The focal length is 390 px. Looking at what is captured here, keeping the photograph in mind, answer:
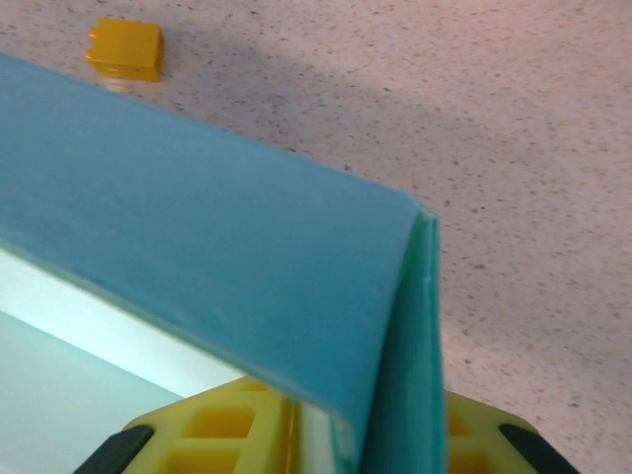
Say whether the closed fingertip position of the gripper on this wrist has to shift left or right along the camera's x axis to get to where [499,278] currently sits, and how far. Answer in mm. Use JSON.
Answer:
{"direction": "right", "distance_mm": 118}

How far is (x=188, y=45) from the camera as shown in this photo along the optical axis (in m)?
0.26

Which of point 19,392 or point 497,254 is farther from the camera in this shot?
point 497,254

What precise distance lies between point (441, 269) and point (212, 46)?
216mm

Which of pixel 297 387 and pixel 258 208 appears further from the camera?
pixel 258 208

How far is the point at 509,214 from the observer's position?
0.875 feet

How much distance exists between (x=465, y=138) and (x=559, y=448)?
20.9 centimetres

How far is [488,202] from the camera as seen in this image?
0.27m

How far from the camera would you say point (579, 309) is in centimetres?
25.7

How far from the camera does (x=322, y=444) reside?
75 mm

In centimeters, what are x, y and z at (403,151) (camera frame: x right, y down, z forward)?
(5.9, -6.2, 26.7)

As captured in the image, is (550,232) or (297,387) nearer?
(297,387)

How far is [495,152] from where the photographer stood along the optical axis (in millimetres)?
277

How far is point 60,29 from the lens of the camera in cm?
25.3

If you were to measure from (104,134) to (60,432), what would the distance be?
152 millimetres

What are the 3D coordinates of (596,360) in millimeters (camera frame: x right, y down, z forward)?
(182, 78, 250)

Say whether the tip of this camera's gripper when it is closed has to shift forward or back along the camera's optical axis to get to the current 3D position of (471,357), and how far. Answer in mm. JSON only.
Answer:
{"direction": "forward", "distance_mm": 146}

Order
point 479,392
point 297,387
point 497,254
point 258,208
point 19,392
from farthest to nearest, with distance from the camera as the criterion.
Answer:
1. point 497,254
2. point 479,392
3. point 19,392
4. point 258,208
5. point 297,387

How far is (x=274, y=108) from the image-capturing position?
0.26m

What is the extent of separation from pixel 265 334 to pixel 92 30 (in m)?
0.26

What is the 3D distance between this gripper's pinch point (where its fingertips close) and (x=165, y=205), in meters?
0.06

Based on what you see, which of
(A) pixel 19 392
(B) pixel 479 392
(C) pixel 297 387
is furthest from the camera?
(B) pixel 479 392

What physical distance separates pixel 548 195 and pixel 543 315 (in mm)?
87

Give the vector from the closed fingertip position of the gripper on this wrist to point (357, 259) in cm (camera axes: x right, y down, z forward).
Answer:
(1.0, -3.0, 1.2)

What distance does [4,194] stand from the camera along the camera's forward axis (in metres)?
0.10

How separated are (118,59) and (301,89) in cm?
11.6

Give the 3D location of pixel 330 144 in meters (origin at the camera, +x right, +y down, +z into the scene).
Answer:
(0.009, -0.065, 0.260)
